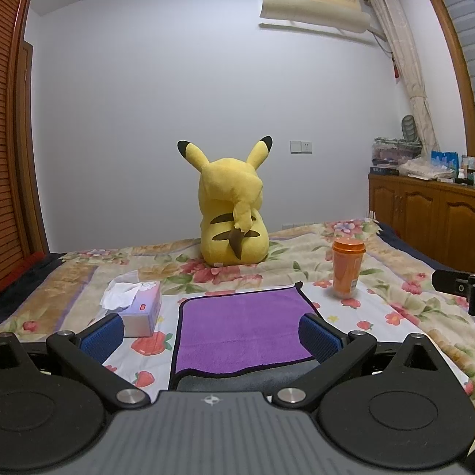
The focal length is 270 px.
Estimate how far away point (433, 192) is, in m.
1.16
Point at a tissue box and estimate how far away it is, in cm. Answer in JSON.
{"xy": [140, 317], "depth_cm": 49.4}
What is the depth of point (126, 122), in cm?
163.7
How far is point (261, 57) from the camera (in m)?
1.55
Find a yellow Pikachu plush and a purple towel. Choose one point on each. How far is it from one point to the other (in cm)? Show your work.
Yellow Pikachu plush: pixel (233, 238), depth ≈ 83.7 cm
Purple towel: pixel (238, 332), depth ≈ 50.1 cm
Offset across the image ≈ 19.6 cm
Depth offset = 83.7 - 50.1 = 33.6 cm
Straight-line distance = √(offset across the image² + depth offset²) = √(19.6² + 33.6²) = 38.9 cm
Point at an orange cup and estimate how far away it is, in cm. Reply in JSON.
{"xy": [347, 249], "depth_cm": 55.0}
